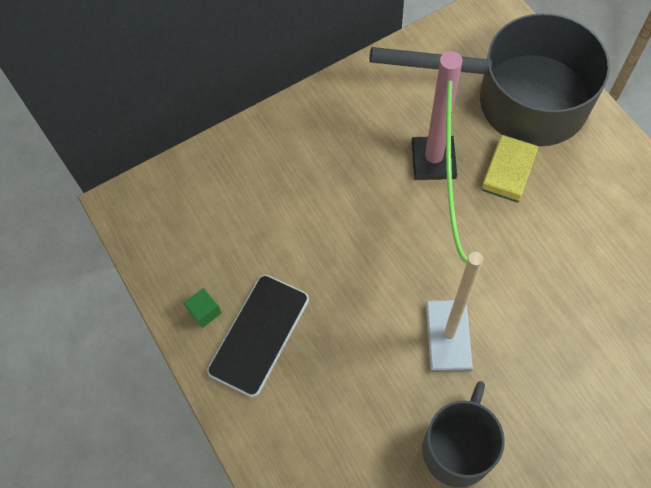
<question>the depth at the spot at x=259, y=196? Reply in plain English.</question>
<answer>Measured from the camera, the spot at x=259, y=196 is 116.1 cm away.</answer>
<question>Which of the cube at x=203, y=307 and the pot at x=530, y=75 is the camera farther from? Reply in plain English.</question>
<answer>Between the cube at x=203, y=307 and the pot at x=530, y=75, the one lying at greater depth is the pot.</answer>
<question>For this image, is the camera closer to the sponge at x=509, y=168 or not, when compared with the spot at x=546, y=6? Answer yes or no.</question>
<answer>Yes.</answer>
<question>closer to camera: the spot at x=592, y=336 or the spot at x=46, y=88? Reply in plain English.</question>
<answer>Of the two, the spot at x=592, y=336 and the spot at x=46, y=88, the one nearest the camera is the spot at x=592, y=336.</answer>
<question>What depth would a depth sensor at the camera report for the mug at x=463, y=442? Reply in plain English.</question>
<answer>The distance between the camera and the mug at x=463, y=442 comes out to 100.4 cm.</answer>
